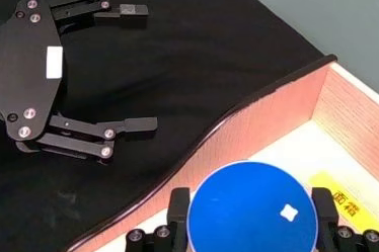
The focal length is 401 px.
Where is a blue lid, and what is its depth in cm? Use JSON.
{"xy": [251, 224], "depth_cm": 13.8}
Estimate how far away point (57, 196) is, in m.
0.313
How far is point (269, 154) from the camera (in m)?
0.259
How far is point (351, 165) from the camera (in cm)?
25.8
